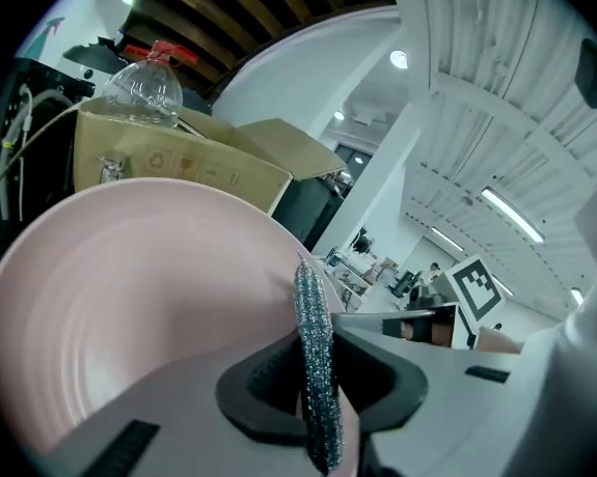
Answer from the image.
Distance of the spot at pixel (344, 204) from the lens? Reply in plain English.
I'd say 143.4 cm.
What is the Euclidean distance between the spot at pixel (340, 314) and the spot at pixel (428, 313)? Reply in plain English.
Looks like 8.9 cm.
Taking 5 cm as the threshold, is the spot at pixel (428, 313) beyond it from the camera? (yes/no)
yes
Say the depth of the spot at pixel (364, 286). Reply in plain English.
113.5 cm or so.
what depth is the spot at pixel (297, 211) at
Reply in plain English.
Maybe 110.2 cm.
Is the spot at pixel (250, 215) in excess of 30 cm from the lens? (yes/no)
no
